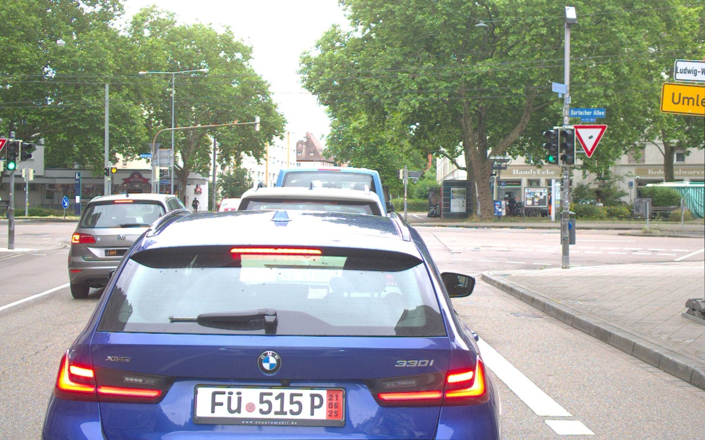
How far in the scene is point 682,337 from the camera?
515 inches

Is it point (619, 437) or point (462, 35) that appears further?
point (462, 35)

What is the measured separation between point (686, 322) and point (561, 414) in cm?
610

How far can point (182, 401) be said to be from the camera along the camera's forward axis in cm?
437

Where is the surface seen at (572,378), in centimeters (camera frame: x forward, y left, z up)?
(1102, -195, -142)

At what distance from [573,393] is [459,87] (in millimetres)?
59828

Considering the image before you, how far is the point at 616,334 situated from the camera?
13.9 metres

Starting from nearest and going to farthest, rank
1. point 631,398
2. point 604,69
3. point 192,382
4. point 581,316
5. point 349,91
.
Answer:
point 192,382 < point 631,398 < point 581,316 < point 604,69 < point 349,91

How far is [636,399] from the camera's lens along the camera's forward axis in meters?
9.79

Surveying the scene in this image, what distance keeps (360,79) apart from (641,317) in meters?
58.0

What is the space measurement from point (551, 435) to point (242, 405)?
430 cm

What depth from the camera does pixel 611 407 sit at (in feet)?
31.0

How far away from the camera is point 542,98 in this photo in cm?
7464

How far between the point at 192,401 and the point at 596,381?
6958mm

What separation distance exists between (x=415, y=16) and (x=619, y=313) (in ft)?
178

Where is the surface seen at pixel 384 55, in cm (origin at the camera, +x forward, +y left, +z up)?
(7203, -199, 910)

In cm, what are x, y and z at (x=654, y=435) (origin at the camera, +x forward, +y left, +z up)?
(835, -202, -145)

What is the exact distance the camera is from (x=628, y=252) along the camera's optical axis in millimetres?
34904

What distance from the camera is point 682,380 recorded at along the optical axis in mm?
11128

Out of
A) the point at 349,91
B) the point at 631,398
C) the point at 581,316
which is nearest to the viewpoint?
the point at 631,398

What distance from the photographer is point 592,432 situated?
8.31 meters

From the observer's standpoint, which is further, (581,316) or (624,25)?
(624,25)

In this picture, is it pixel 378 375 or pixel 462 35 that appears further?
pixel 462 35
